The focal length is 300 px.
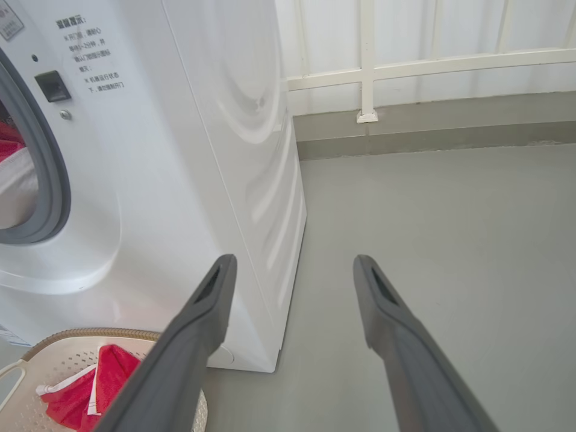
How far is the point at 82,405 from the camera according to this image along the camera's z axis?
0.435 m

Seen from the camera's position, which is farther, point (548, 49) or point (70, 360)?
point (548, 49)

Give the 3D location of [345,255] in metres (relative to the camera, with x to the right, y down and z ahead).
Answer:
(0.131, 0.089, 0.671)

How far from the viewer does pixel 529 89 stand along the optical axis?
40.94 inches

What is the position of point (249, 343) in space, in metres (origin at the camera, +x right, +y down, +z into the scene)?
(-0.052, 0.172, 0.400)

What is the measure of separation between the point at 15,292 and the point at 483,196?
3.209ft

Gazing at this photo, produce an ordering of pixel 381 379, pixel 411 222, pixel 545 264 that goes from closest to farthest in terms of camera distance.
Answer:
pixel 381 379
pixel 545 264
pixel 411 222

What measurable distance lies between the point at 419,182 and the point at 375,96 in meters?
0.465

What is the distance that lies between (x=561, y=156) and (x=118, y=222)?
3.688 feet

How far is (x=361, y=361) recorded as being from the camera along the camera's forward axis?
473 mm

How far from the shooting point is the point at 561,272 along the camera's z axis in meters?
0.539

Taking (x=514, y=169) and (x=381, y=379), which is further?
(x=514, y=169)

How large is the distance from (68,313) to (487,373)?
62.0 centimetres

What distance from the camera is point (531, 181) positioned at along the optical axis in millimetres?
771

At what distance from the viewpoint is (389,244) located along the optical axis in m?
0.679

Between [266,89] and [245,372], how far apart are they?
0.454 metres

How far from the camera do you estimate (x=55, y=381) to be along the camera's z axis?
0.449 m

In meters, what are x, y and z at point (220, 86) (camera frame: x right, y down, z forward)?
(-0.067, -0.131, 0.295)

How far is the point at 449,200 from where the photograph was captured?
0.772 metres

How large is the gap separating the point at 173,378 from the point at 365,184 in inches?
35.23

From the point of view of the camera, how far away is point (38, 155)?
26.9cm

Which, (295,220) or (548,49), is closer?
(295,220)

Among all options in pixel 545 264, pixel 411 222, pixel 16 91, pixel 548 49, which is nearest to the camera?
pixel 16 91
